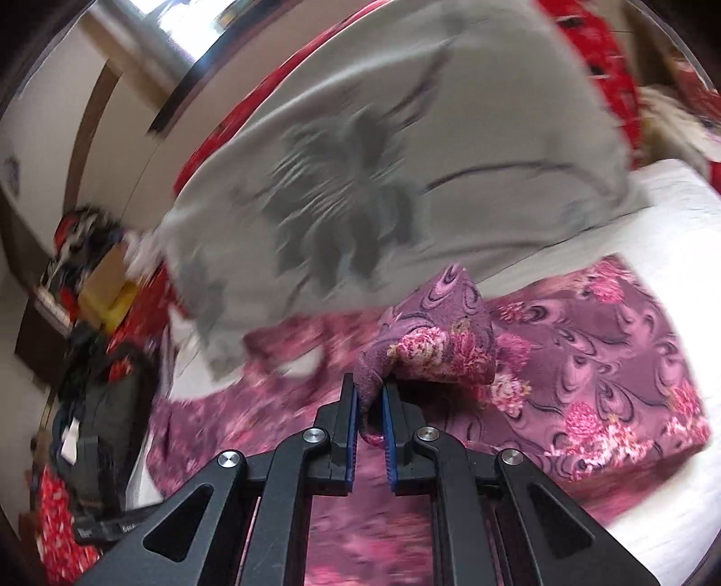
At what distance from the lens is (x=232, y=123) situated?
0.870 feet

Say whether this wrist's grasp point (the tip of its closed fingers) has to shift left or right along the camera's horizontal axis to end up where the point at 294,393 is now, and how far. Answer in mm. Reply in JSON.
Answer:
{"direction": "left", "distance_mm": 69}

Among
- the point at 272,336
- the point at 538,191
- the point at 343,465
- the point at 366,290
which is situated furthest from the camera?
the point at 272,336

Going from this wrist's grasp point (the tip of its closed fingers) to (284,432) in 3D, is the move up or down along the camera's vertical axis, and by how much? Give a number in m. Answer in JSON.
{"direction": "down", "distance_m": 0.079}

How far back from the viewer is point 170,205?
2.096 ft

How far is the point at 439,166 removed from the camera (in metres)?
0.181

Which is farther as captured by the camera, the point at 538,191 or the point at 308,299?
the point at 308,299

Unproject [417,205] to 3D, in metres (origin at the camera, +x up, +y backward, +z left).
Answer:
(0.079, -0.201, -0.041)

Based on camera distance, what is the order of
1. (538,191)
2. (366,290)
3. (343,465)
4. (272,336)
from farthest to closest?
(272,336), (366,290), (538,191), (343,465)

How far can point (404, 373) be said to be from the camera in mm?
109

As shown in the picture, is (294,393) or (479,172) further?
(294,393)

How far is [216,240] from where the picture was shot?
28.3 cm

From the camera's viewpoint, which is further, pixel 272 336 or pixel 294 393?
pixel 272 336

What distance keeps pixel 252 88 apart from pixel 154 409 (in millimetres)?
773

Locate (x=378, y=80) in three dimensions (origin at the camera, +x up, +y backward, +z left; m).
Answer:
(0.171, -0.155, -0.010)

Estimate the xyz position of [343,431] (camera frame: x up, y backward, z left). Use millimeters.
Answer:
(-38, -80, 7)

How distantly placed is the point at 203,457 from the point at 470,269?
389 mm

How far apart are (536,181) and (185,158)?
2.492 ft

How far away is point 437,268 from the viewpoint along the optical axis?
0.724 feet

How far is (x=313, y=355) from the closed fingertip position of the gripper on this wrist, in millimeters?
134

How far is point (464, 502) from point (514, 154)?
0.208 m

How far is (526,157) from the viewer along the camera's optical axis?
154mm

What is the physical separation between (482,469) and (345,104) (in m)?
0.238

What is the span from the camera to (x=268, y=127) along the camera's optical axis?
0.202 m

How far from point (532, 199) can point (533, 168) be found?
0.081 feet

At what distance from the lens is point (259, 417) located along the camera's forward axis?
0.263 meters

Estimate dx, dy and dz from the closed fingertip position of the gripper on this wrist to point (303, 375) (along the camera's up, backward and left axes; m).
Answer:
(-0.026, -0.121, 0.059)
